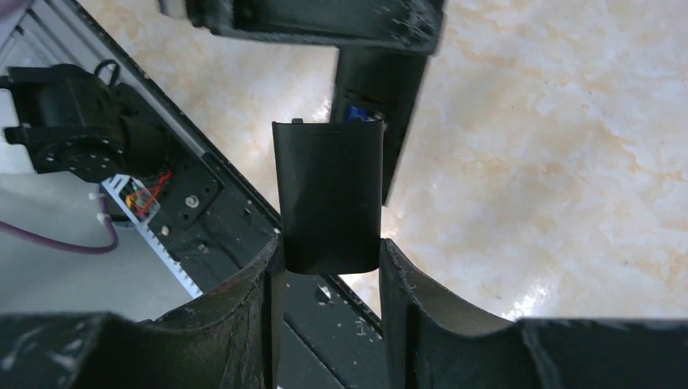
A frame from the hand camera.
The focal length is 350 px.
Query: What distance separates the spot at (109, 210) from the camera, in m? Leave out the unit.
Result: 0.433
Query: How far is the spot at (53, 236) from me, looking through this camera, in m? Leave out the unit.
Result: 0.453
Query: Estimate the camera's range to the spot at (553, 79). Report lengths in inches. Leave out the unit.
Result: 12.1
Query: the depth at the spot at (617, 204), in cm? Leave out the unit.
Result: 29.1
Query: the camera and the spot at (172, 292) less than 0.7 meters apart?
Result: yes
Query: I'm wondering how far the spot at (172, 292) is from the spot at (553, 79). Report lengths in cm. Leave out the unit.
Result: 44.8
